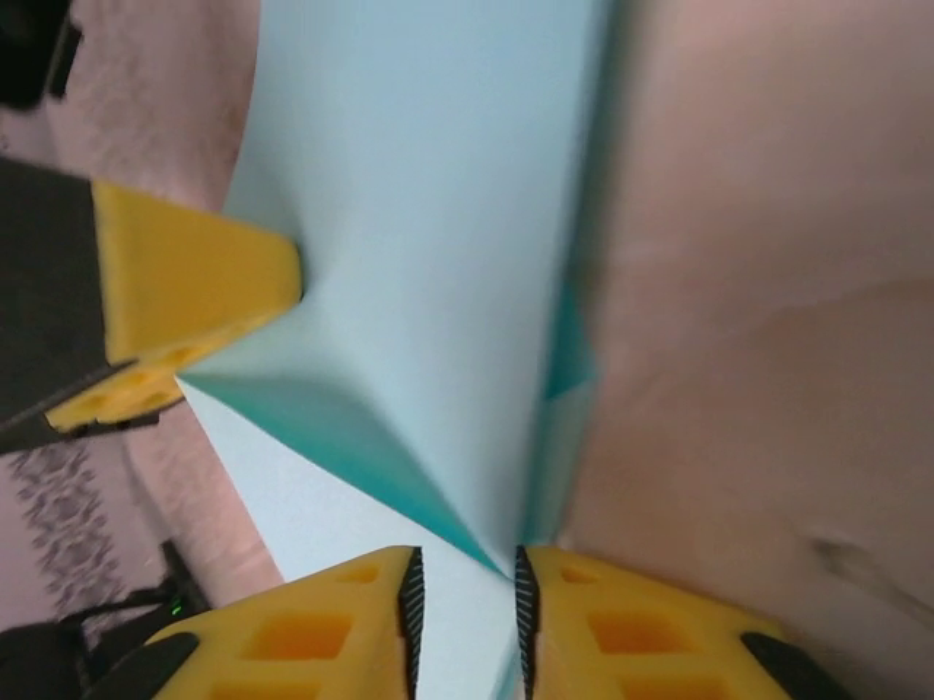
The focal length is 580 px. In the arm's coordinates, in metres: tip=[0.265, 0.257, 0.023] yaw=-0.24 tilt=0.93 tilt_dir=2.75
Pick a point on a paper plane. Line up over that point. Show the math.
Paper plane: pixel (440, 219)
Spot straight below the gripper: (524, 545)
Offset right in the image ≈ -0.023 m
Offset up in the image ≈ 0.054 m
Image right, in the arm's axes = (cos(yaw), sin(yaw)) = (cos(-0.24), sin(-0.24)) = (0.971, -0.238)
Image up, in the arm's axes = (-sin(yaw), cos(yaw)) = (0.238, 0.971)
Move = offset right × image right + offset up × image up = -0.023 × (0.971, -0.238) + 0.054 × (0.238, 0.971) = (-0.009, 0.058) m
Goal = tip + move = (0.265, 0.257) + (-0.009, 0.058) = (0.256, 0.315) m
Length of the move = √((-0.009)² + 0.058²) = 0.059 m
Already lined up (within 0.02 m)? 0.059 ≥ 0.02, so no
